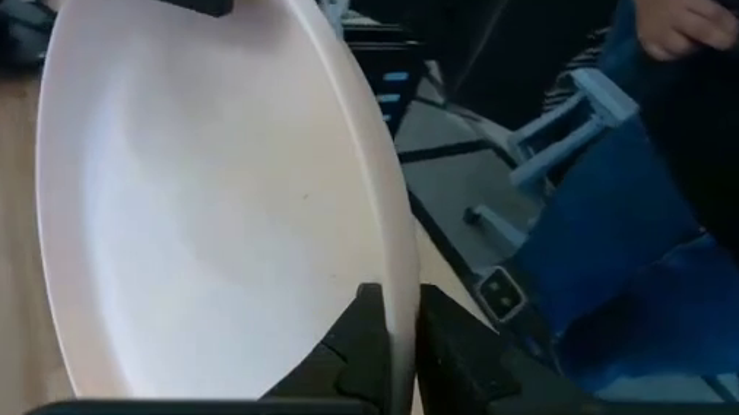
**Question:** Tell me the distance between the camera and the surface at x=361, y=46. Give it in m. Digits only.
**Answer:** 0.723

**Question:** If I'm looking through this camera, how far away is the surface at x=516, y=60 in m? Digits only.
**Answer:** 2.175

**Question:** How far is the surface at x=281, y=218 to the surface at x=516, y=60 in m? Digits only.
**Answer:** 2.253

